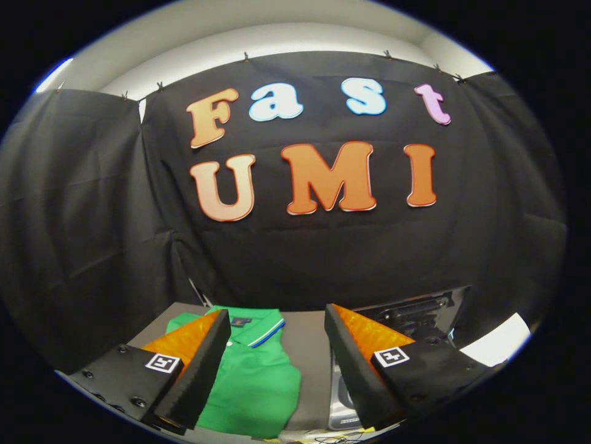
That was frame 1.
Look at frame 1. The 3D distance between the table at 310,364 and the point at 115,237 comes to 921 millimeters.
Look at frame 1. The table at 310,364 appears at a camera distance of 252 millimeters.
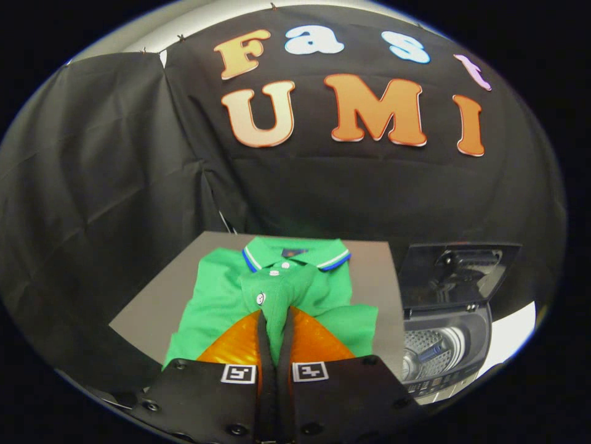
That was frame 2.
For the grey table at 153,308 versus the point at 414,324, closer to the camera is the grey table at 153,308.
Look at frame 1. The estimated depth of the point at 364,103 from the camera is 753 millimeters.
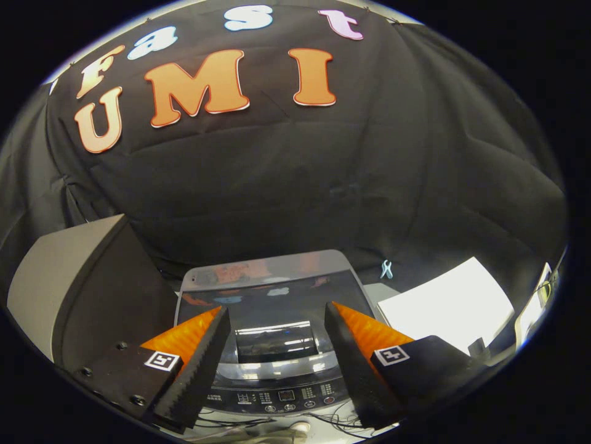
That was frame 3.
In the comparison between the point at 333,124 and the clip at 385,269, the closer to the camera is the point at 333,124.
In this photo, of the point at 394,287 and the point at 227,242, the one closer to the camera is the point at 227,242.
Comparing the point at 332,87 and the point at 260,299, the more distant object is the point at 332,87.
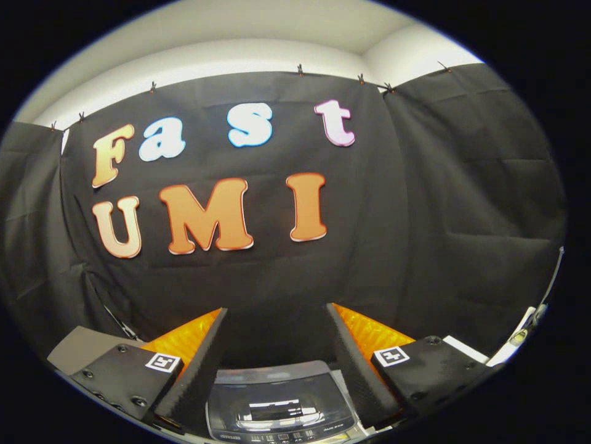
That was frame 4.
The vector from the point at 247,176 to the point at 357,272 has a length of 731 millimeters.
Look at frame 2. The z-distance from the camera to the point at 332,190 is 859 millimeters.
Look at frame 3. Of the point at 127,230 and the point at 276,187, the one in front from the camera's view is the point at 127,230.
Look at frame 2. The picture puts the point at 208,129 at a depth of 842 millimeters.
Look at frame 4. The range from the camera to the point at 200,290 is 813 millimeters.
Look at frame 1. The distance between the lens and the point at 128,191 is 698 millimeters.
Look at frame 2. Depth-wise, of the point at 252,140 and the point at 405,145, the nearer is the point at 405,145.
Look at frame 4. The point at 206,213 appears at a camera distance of 798 millimeters.
